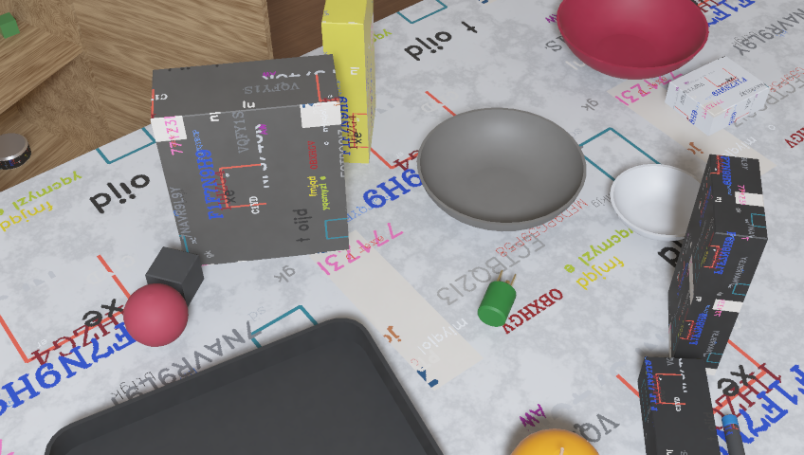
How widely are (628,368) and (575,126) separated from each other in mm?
312

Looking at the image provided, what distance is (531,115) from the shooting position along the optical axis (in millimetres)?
1035

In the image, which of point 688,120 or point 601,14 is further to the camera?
point 601,14

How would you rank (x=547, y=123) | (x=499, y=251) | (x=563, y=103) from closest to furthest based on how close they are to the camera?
(x=499, y=251), (x=547, y=123), (x=563, y=103)

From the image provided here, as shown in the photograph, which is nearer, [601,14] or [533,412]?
[533,412]

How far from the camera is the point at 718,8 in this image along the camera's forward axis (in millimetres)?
1229

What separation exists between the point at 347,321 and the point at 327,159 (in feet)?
0.46

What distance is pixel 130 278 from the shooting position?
3.095ft

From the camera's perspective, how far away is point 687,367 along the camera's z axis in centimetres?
82.8

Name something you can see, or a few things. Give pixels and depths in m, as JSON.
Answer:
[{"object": "box", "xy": [717, 260], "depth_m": 0.762}]

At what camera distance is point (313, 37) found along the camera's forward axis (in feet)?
8.07

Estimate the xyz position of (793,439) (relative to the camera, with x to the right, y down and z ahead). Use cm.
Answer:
(31.9, 17.3, 82.5)

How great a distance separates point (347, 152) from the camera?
1035 millimetres

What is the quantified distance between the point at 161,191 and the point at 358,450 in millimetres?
364

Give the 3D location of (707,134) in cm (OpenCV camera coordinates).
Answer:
(32.4, -9.9, 107.1)

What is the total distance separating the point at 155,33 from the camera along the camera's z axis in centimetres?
179.8

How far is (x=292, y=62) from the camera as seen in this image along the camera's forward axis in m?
0.86

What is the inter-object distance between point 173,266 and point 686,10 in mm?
656
